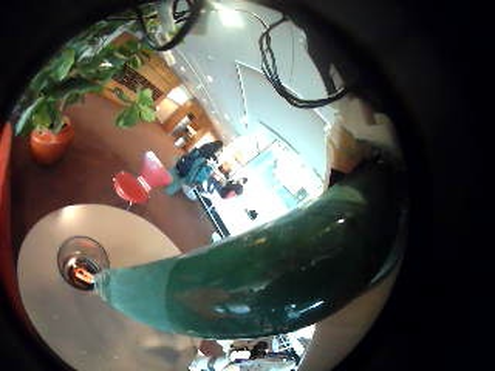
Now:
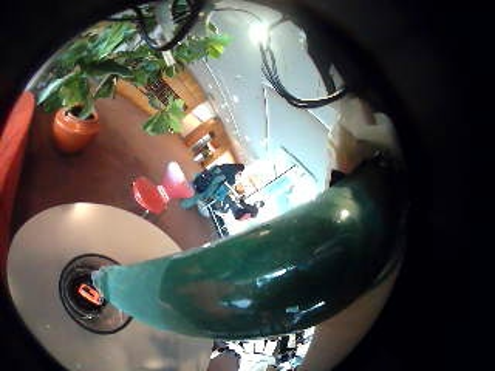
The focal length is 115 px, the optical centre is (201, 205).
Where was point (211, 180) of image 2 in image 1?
[191, 163]
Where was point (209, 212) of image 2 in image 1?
[196, 194]
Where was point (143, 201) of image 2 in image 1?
[125, 195]
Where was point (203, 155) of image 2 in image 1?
[184, 139]
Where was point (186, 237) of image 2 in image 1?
[174, 224]
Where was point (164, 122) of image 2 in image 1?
[136, 114]
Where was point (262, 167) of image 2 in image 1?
[244, 144]
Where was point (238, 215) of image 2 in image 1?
[223, 194]
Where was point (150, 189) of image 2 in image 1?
[131, 181]
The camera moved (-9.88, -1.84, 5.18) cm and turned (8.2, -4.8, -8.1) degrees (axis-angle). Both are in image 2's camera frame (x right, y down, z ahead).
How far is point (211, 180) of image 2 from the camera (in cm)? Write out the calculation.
Match in image 1: (191, 163)
Lens distortion: small
Without the rotation = (191, 163) rotated by (-8.2, 4.8, 8.1) degrees = (205, 181)
Disparity in x = 205 - 211 = -6 px, too small to triangulate
Depth: about 237.9 cm
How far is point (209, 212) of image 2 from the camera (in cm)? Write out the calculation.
Match in image 1: (196, 194)
Lens distortion: small
Without the rotation = (196, 194) rotated by (-8.2, 4.8, 8.1) degrees = (206, 211)
Disparity in x = 206 - 209 = -3 px, too small to triangulate
Depth: about 352.4 cm
